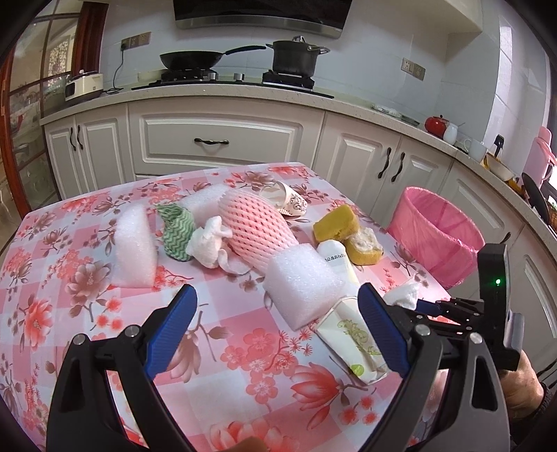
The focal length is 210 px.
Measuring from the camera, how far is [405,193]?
38.7cm

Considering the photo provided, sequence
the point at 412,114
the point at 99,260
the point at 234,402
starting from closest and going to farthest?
the point at 234,402 < the point at 99,260 < the point at 412,114

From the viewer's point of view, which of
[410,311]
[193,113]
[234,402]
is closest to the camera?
[234,402]

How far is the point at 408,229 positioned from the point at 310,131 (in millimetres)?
467

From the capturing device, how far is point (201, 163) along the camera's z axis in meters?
0.744

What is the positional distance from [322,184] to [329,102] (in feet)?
0.958

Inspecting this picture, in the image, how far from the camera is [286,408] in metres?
0.146

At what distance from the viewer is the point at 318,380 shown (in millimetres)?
172

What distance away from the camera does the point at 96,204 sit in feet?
1.058

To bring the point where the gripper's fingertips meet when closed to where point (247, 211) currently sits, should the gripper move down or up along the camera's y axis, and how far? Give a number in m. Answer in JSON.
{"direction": "up", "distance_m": 0.055}

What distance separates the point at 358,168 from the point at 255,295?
0.658 m

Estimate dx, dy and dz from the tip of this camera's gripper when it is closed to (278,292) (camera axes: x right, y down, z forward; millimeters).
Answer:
(1, 32, 86)

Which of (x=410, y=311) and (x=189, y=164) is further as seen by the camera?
(x=189, y=164)

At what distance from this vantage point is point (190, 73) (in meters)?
0.675

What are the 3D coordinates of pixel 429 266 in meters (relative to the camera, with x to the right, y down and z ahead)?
(0.285, 0.072, 0.323)

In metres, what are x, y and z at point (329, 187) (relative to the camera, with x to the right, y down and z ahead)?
(0.126, -0.098, 0.500)

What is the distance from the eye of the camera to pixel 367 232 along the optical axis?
0.329m

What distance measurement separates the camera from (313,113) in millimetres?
615

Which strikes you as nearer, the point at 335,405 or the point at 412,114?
the point at 335,405

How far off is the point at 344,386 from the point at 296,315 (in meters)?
0.095

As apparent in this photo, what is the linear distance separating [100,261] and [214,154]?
0.587 m

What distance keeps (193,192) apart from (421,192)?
0.533m

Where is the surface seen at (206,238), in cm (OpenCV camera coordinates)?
(-7.7, 1.1, 22.8)

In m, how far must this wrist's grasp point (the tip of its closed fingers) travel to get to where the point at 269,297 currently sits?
0.123

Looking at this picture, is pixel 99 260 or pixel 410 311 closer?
pixel 410 311

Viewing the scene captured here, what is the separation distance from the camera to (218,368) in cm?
16.9

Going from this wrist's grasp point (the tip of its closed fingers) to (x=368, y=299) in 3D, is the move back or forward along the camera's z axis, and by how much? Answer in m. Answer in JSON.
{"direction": "back", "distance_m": 0.029}
